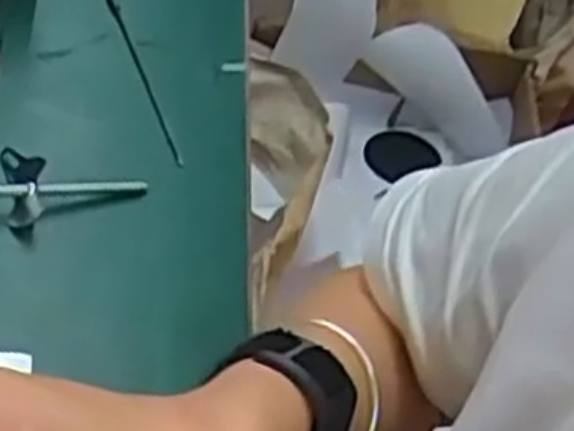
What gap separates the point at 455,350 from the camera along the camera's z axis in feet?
1.19

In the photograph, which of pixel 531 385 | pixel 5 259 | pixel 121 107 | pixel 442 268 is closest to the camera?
pixel 531 385

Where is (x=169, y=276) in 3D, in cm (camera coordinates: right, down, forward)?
(-6.1, 3.2, 52.8)

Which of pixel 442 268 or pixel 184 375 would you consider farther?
pixel 184 375

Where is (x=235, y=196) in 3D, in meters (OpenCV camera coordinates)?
(-0.029, -0.011, 0.572)

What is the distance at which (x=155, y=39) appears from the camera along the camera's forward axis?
0.61 metres

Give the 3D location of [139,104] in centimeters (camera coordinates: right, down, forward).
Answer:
(-8.5, -6.4, 58.3)

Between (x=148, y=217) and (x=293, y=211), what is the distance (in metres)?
0.34

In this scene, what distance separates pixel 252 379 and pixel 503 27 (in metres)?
1.32

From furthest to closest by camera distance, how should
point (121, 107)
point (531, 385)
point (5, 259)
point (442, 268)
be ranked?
point (121, 107), point (5, 259), point (442, 268), point (531, 385)

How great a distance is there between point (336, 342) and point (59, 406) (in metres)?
0.17

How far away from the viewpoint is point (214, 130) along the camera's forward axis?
0.59m

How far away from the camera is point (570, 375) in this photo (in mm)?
306

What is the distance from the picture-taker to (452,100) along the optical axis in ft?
4.30

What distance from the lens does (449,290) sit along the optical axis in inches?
14.39

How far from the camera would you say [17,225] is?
51.3 cm

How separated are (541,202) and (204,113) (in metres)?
0.30

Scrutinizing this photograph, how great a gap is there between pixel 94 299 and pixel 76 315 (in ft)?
0.04

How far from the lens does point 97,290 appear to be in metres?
0.51

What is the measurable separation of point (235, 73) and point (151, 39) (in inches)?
2.17

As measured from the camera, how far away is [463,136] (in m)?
1.35

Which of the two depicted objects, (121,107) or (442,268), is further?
(121,107)

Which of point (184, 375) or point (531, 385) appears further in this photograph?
point (184, 375)
